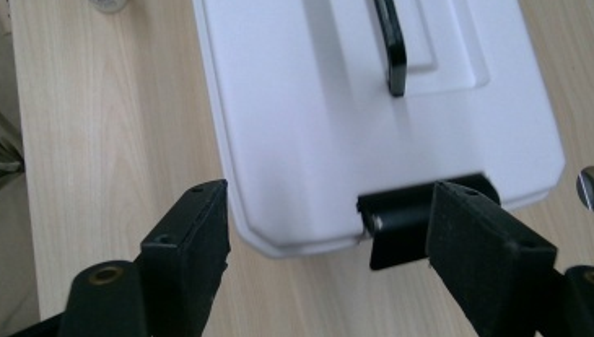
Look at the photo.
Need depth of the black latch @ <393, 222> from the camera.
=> 6.2 inches
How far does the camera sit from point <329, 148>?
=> 6.4 inches
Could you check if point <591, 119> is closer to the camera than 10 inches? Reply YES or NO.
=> NO
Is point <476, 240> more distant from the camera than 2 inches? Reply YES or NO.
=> YES
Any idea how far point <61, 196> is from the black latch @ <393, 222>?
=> 10.0 inches
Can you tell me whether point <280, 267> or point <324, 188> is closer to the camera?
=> point <324, 188>
